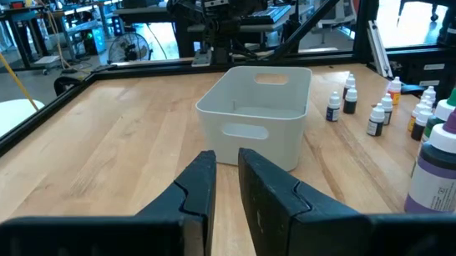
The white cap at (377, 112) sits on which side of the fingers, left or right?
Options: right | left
right
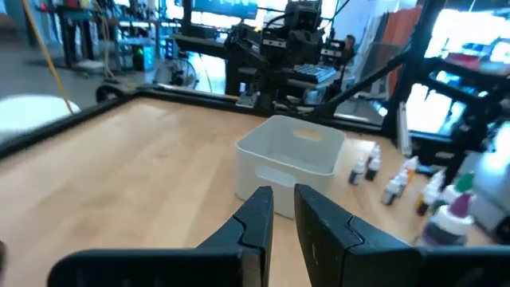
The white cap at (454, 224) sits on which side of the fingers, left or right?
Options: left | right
right
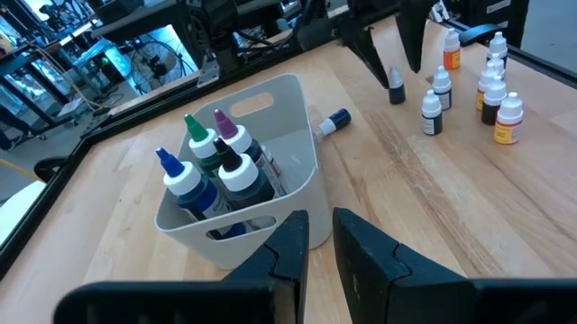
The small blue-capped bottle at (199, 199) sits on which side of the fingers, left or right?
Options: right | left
left
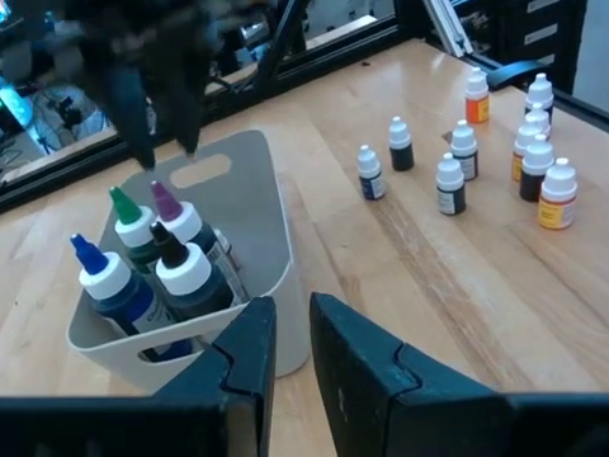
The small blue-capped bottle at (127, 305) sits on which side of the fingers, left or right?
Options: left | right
left
